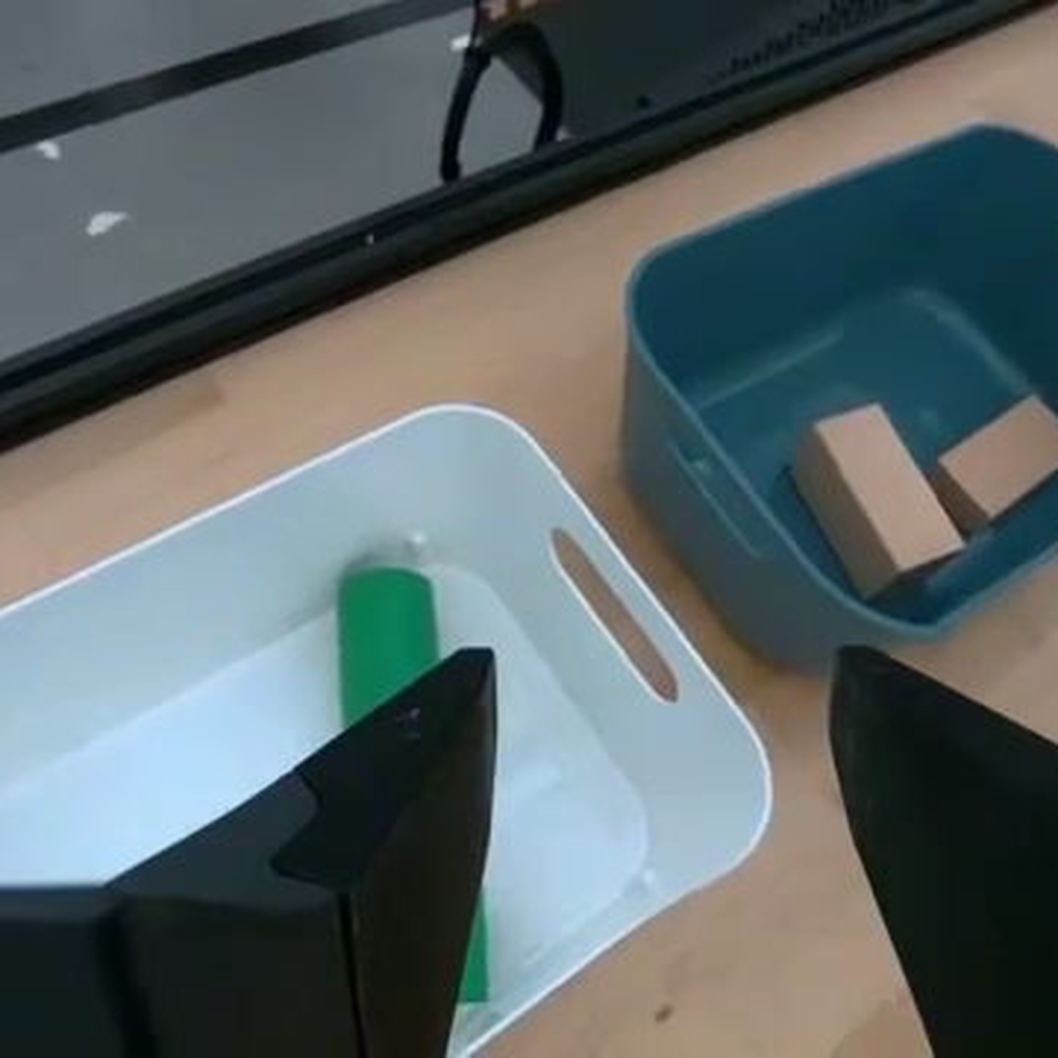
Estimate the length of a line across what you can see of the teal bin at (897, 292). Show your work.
Physical size ≈ 16.6 cm
Edges: (797, 195), (1042, 562)
Size in pixels = √((1042 - 797)² + (562 - 195)²) = 441 px
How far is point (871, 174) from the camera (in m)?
0.33
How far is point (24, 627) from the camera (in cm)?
22.2
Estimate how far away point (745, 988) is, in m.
0.28
